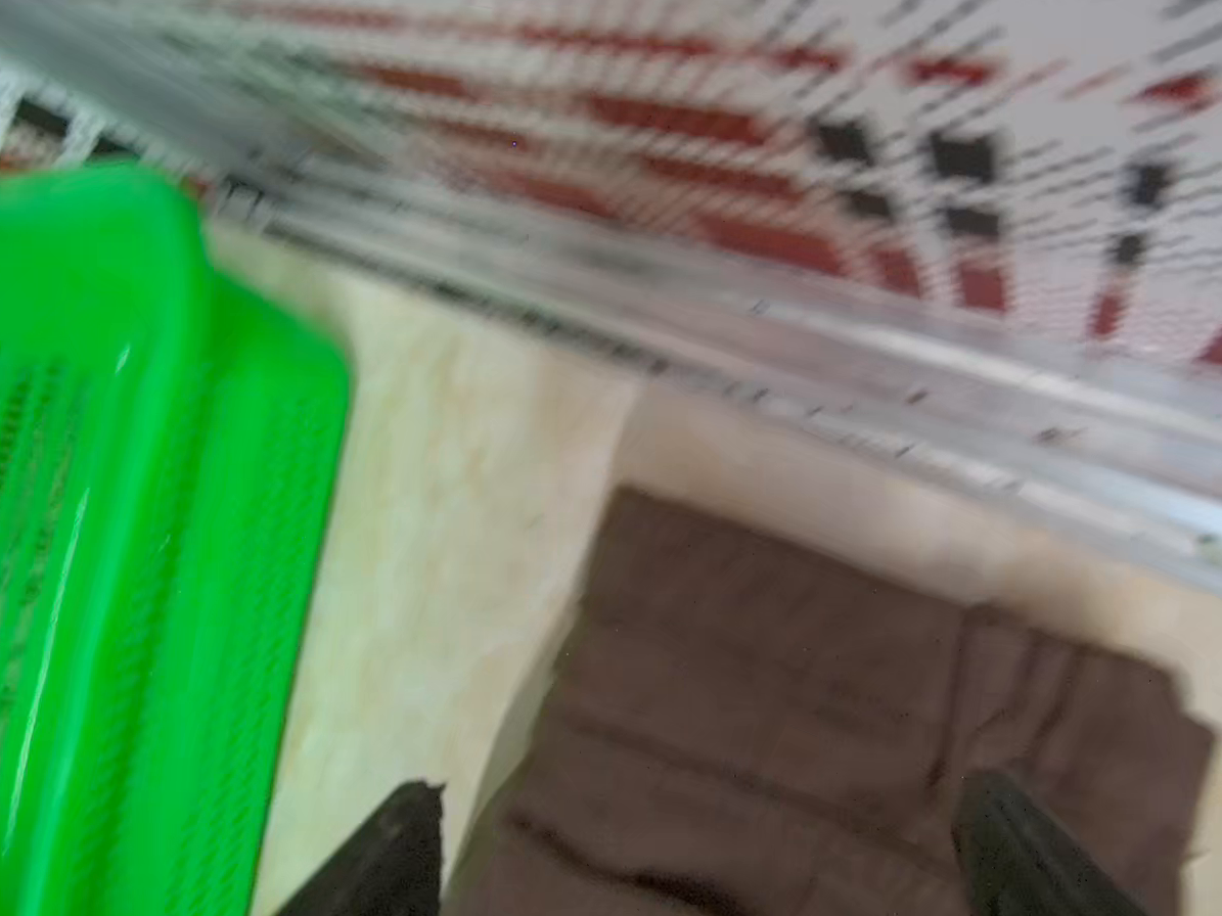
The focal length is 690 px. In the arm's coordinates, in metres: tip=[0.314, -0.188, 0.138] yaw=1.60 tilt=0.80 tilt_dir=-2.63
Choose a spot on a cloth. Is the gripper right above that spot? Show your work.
Cloth: pixel (712, 904)
Spot straight below the gripper: (880, 721)
Gap right in the picture: about -0.053 m
Gap up in the picture: about -0.052 m
Picture right, in the arm's axes = (cos(yaw), sin(yaw)) = (cos(1.60), sin(1.60)) = (-0.029, 1.000)
Picture up, in the arm's axes = (-sin(yaw), cos(yaw)) = (-1.000, -0.029)
Move = gap right * picture right + gap up * picture up = -0.053 * (-0.029, 1.000) + (-0.052) * (-1.000, -0.029) = (0.054, -0.051) m
New position = tip + move = (0.314, -0.188) + (0.054, -0.051) = (0.368, -0.239) m
Length of the move = sqrt(0.054^2 + (-0.051)^2) = 0.074 m
Lined up (within 0.02 m)? 0.074 >= 0.02, so no
